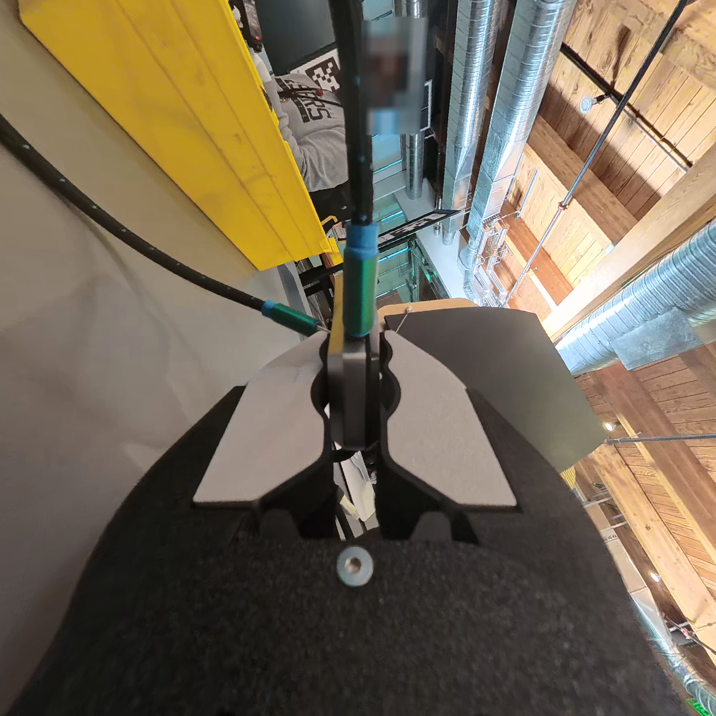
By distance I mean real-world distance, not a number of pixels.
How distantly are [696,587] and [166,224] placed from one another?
640.8cm

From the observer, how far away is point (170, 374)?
16.2 centimetres

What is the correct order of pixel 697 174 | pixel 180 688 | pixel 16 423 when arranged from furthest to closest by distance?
pixel 697 174 → pixel 16 423 → pixel 180 688

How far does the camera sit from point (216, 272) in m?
0.275

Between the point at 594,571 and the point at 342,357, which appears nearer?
the point at 594,571

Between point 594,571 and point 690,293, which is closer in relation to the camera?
point 594,571

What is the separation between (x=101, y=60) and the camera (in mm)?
179

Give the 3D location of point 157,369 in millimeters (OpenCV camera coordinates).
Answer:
(-103, 6, 155)

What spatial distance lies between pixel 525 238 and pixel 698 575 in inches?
191.76

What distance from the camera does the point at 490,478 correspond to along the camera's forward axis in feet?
0.220

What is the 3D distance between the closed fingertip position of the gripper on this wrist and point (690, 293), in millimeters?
2560

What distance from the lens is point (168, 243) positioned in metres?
0.214

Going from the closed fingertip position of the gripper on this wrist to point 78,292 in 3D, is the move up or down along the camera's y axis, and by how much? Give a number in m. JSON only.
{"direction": "up", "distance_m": 0.018}

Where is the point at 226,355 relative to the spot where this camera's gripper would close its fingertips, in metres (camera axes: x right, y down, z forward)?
(-0.100, 0.008, 0.087)

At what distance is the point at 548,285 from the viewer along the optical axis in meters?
4.061

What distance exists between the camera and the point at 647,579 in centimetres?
425.3

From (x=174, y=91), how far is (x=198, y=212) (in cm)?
10.2

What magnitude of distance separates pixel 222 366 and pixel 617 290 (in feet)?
12.154

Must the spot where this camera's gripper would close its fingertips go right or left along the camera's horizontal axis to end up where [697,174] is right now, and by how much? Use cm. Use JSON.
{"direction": "right", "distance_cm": 199.0}

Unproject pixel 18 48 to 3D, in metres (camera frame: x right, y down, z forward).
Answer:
(-0.171, -0.156, 0.151)

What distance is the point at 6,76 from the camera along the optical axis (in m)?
0.138

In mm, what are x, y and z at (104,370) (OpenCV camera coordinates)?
(-106, 5, 125)

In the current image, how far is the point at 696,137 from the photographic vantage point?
7.072 feet

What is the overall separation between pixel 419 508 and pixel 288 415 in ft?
0.134

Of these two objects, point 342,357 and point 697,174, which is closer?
point 342,357

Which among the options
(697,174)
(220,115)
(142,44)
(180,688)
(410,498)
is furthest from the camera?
(697,174)

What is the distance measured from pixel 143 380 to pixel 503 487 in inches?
6.11
